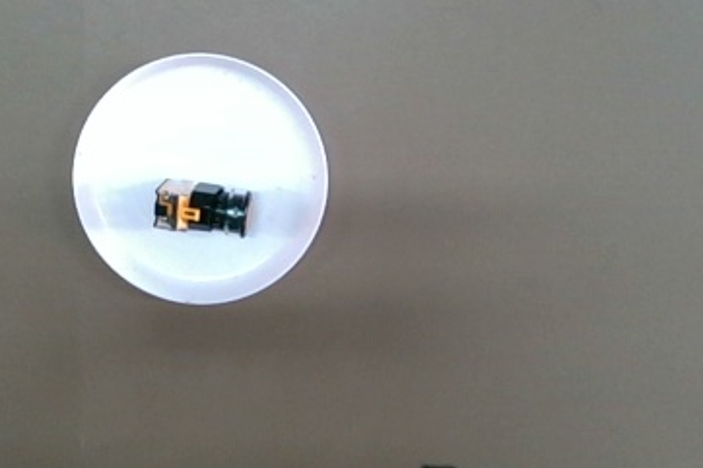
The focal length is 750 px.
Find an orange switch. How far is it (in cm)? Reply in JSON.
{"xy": [199, 208], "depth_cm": 53.0}
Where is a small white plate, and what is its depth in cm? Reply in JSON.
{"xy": [212, 121], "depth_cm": 55.6}
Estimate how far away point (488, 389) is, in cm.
60.3
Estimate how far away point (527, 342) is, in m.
0.595
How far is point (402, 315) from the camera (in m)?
0.590
